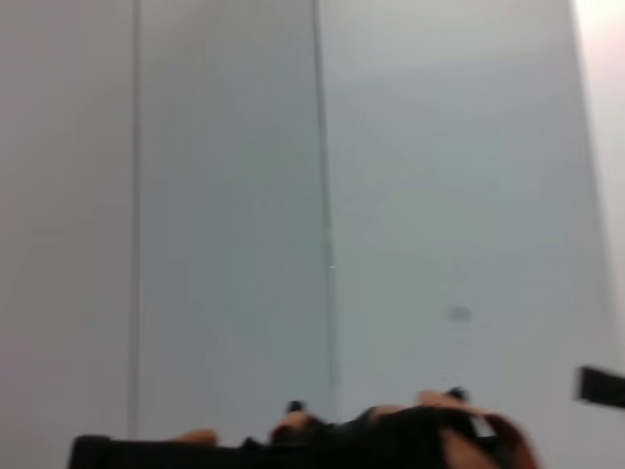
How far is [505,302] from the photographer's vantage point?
762 millimetres

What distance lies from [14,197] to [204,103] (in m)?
0.281

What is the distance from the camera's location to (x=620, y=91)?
3.323 feet

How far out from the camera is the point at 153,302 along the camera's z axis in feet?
2.061

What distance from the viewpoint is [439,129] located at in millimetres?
835

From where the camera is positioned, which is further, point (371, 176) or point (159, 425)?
point (371, 176)

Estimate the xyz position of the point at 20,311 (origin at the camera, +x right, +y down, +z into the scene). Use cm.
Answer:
(-24.1, 6.3, 50.7)

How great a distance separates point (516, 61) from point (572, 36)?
73 mm

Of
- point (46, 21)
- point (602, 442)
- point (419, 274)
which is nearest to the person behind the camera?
point (46, 21)

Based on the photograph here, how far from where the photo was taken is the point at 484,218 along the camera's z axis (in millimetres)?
789

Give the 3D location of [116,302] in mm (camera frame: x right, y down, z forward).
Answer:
(-186, 64, 589)

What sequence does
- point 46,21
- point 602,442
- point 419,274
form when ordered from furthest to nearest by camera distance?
point 419,274 → point 602,442 → point 46,21

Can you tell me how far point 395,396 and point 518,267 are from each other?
0.236 m

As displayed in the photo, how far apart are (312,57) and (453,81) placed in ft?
0.766

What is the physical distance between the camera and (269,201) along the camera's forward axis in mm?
805

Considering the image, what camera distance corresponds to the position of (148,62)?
2.194 feet

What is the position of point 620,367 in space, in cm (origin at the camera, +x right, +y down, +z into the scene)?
(36.6, 15.2, 69.9)

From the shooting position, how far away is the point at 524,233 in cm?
76.4

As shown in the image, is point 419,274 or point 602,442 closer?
point 602,442

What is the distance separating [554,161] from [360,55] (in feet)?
1.087

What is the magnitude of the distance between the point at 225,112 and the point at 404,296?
34.5 centimetres

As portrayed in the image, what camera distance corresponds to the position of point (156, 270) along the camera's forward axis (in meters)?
0.636
